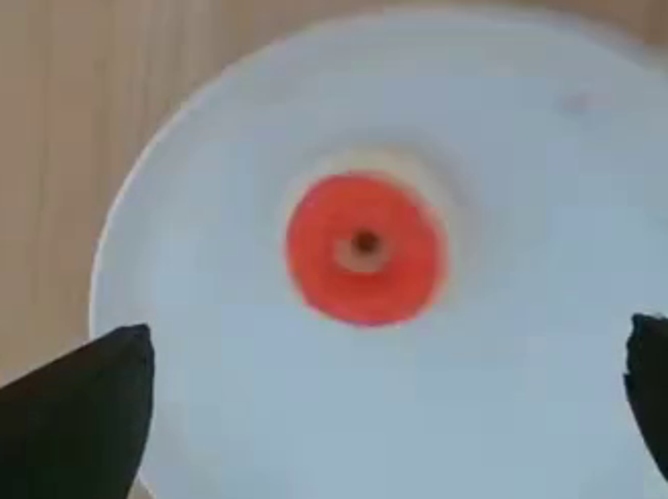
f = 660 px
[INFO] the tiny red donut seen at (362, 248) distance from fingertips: 6.3 cm
